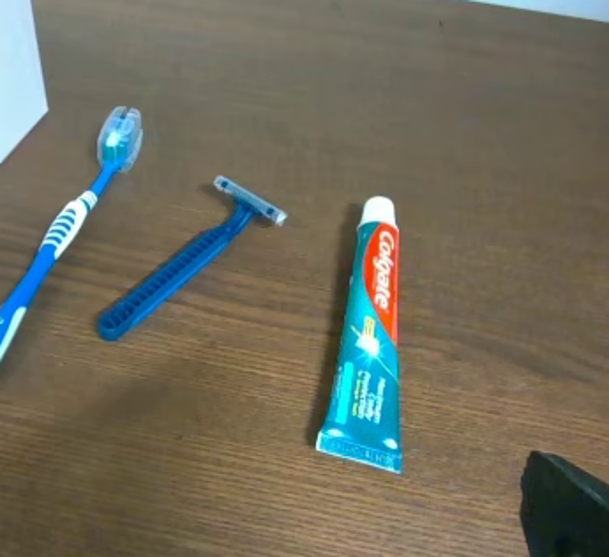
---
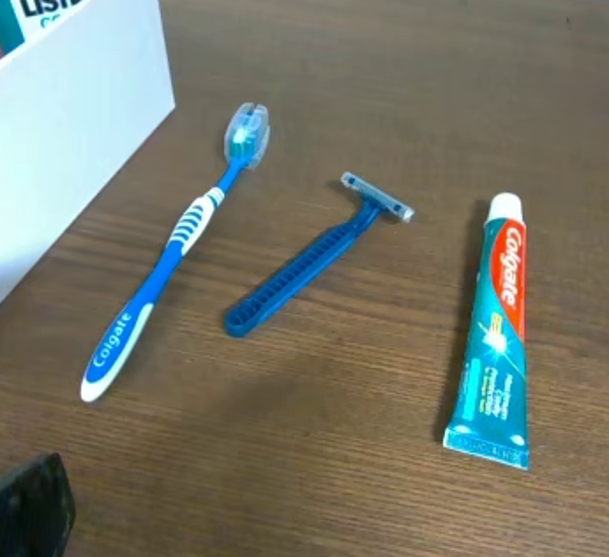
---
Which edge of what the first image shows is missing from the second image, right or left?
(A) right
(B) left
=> (A) right
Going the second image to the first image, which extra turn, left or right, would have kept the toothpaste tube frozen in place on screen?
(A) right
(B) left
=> (B) left
